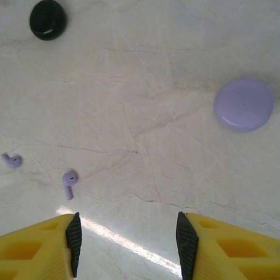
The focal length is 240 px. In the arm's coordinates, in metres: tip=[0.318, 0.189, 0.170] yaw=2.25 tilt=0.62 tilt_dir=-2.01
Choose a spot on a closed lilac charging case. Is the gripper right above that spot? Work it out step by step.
Closed lilac charging case: at (243, 104)
Spot straight below the gripper: (174, 182)
Gap right in the picture ≈ 0.065 m
Gap up in the picture ≈ 0.073 m
Picture right, in the arm's axes = (cos(yaw), sin(yaw)) = (cos(2.25), sin(2.25)) = (-0.628, 0.778)
Picture up, in the arm's axes = (-sin(yaw), cos(yaw)) = (-0.778, -0.628)
Move = gap right * picture right + gap up * picture up = 0.065 * (-0.628, 0.778) + 0.073 * (-0.778, -0.628) = (-0.098, 0.005) m
Target = tip + move = (0.318, 0.189) + (-0.098, 0.005) = (0.220, 0.194) m
Length of the move = sqrt((-0.098)^2 + 0.005^2) = 0.098 m
Lined up (within 0.02 m)? 0.098 >= 0.02, so no
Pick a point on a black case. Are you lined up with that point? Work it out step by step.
Black case: at (47, 19)
Spot straight below the gripper: (174, 182)
Gap right in the picture ≈ -0.143 m
Gap up in the picture ≈ 0.197 m
Picture right, in the arm's axes = (cos(yaw), sin(yaw)) = (cos(2.25), sin(2.25)) = (-0.628, 0.778)
Picture up, in the arm's axes = (-sin(yaw), cos(yaw)) = (-0.778, -0.628)
Move = gap right * picture right + gap up * picture up = -0.143 * (-0.628, 0.778) + 0.197 * (-0.778, -0.628) = (-0.063, -0.235) m
Target = tip + move = (0.318, 0.189) + (-0.063, -0.235) = (0.255, -0.046) m
Length of the move = sqrt((-0.063)^2 + (-0.235)^2) = 0.243 m
Lined up (within 0.02 m)? 0.243 >= 0.02, so no
